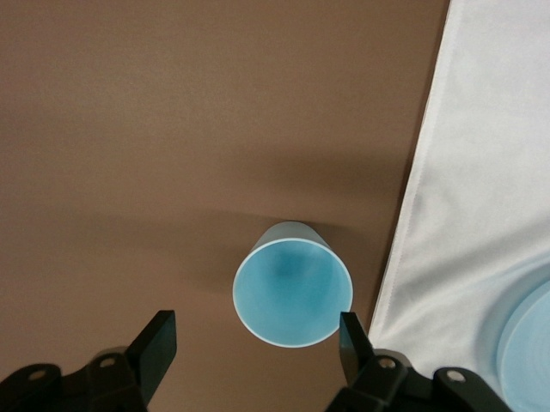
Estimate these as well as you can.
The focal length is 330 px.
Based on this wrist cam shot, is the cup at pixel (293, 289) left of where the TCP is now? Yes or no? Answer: No
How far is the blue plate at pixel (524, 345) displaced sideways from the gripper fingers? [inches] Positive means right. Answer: +9
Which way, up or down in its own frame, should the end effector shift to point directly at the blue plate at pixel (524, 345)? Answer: down
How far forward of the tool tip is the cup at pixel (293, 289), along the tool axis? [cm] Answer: 12
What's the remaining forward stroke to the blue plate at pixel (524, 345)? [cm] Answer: 14
